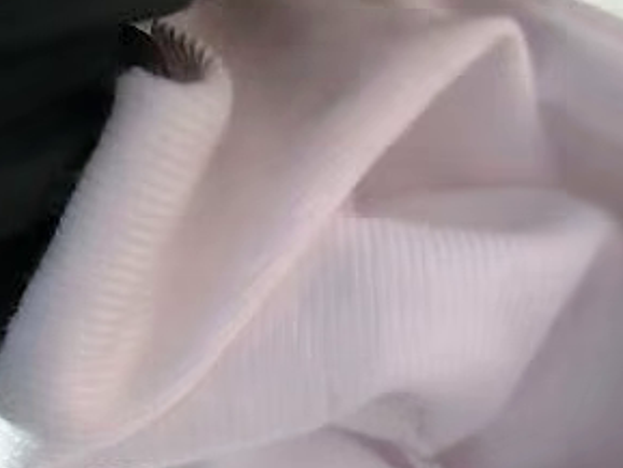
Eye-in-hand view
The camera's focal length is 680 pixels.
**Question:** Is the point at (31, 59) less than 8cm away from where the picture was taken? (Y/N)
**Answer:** Y

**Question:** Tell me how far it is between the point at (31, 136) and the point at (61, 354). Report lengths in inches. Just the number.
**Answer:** 0.8

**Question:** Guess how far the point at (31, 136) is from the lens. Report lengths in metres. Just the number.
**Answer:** 0.059

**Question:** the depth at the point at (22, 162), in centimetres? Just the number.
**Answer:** 5.8

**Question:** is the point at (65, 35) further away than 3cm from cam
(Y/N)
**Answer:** Y

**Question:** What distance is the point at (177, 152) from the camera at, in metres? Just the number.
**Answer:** 0.063

